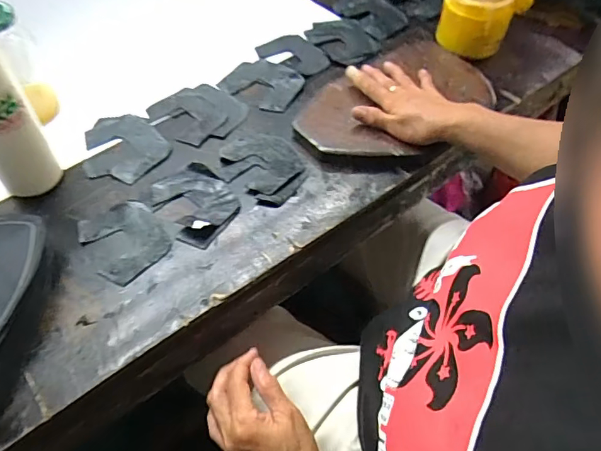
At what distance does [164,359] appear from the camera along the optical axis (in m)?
0.471

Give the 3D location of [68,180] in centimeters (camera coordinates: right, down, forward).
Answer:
(-27.2, -5.3, 57.3)

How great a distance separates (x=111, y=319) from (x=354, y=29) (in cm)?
54.1

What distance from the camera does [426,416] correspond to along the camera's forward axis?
0.276 m

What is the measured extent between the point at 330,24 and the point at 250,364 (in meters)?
0.517

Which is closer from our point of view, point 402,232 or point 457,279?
point 457,279

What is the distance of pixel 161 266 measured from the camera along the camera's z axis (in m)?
0.500

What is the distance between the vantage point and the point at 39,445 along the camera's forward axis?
1.380 ft

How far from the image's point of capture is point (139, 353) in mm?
446

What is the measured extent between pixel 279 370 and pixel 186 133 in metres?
0.313

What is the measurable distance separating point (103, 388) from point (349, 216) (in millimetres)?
298

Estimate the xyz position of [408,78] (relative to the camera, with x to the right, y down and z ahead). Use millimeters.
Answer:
(138, -188, 622)

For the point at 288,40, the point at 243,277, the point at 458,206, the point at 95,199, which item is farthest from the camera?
the point at 458,206

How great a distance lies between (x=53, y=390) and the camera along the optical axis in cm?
42.4

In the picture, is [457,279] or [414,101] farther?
[414,101]

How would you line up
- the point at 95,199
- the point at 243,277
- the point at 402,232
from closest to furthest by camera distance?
the point at 243,277, the point at 95,199, the point at 402,232

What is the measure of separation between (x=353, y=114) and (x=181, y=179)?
0.220m

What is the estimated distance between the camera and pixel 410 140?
0.570 metres

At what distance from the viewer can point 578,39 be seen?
2.481 feet

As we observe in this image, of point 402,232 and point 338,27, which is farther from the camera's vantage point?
point 338,27

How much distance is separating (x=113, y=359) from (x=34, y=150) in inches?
9.48

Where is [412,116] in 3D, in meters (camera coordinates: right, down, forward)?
(0.129, -0.126, 0.561)

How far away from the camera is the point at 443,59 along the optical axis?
667 millimetres
